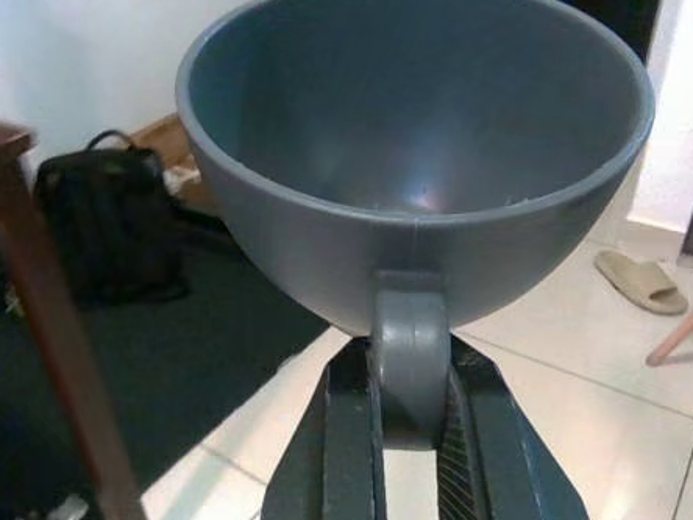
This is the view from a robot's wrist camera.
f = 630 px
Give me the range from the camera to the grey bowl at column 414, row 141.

17.7 centimetres.

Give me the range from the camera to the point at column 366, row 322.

11.2 centimetres.

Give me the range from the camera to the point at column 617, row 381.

110.3 centimetres.

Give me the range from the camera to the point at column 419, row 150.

17.8 centimetres.

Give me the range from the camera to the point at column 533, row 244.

10.0 centimetres.

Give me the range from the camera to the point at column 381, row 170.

18.1 centimetres.

